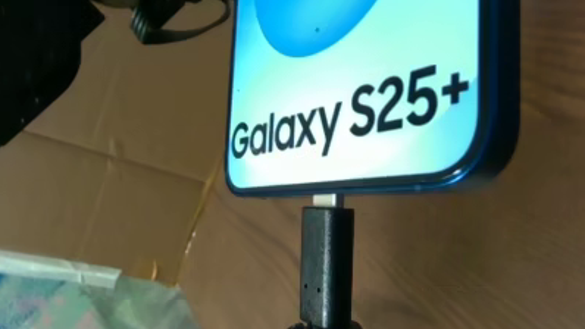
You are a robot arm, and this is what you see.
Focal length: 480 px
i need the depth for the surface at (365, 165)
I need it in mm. 82 mm.
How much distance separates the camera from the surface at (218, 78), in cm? 85.4 cm.
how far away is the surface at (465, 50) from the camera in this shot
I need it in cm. 7.0 cm.
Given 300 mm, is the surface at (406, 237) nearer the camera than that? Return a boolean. False
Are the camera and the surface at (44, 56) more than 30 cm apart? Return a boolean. False
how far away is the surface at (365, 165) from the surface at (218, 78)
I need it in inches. 31.5 in.
